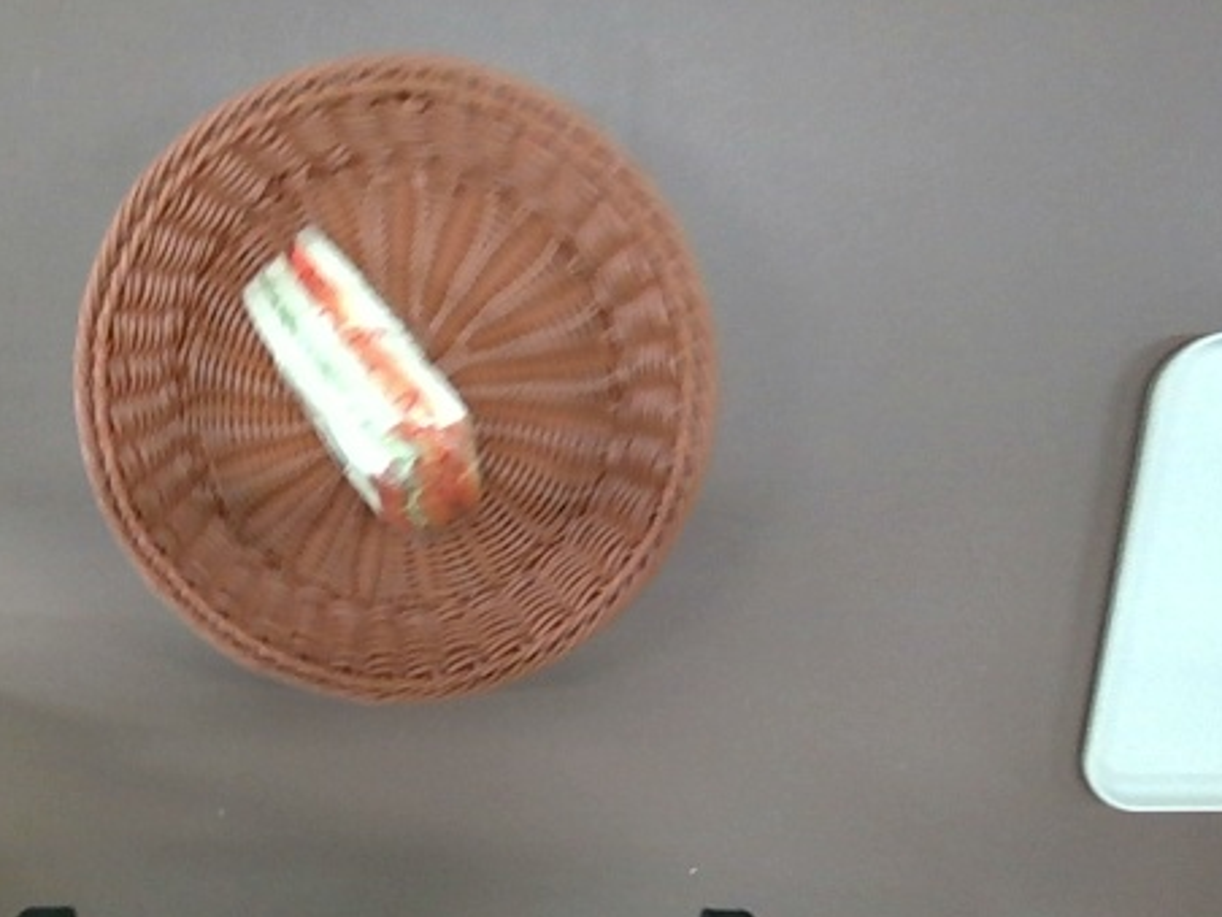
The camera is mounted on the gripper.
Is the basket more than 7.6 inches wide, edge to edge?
yes
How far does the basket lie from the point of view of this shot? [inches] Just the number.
19.8
